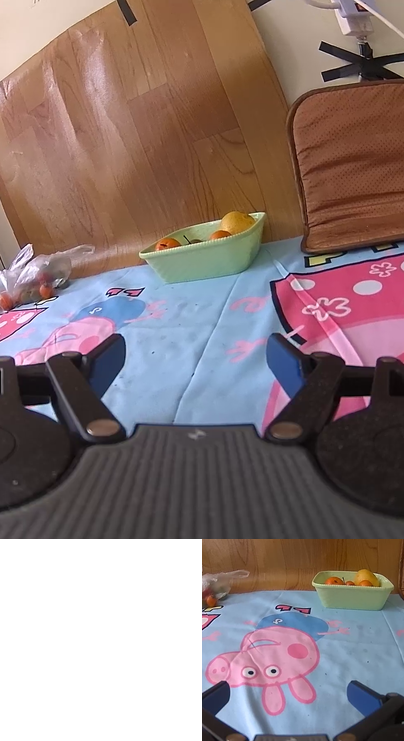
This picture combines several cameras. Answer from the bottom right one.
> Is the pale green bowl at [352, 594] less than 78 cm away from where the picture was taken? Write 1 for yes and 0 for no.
1
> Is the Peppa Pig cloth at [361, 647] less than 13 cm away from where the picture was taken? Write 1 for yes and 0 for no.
0
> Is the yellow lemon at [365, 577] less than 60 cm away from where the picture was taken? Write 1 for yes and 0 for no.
1
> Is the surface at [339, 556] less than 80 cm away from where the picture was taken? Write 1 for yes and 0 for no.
1
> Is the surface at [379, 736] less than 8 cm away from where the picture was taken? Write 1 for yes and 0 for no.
1
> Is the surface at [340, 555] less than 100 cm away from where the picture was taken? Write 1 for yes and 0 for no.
1
